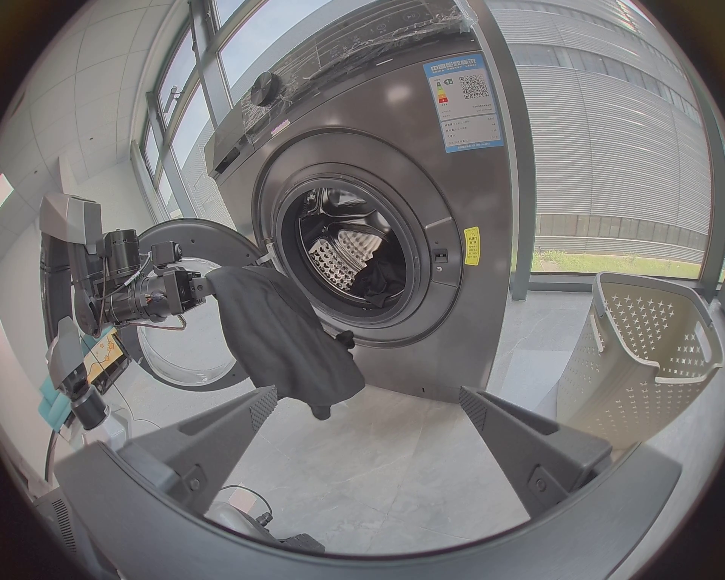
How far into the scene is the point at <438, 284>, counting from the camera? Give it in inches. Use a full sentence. From the lens, the point at <438, 284> is about 11.6in away.
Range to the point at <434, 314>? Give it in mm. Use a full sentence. The camera is separated from the point at <434, 314> by 332mm.
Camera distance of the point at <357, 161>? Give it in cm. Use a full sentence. From the viewpoint of this photo, the point at <357, 161> is 23.7cm away.
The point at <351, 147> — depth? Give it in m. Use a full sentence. Relative to the camera, the point at <351, 147> sits at a depth of 0.225m.
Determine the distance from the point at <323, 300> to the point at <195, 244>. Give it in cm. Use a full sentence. The segment joining the point at <323, 300> and the point at <195, 244> has a length of 32.0cm.
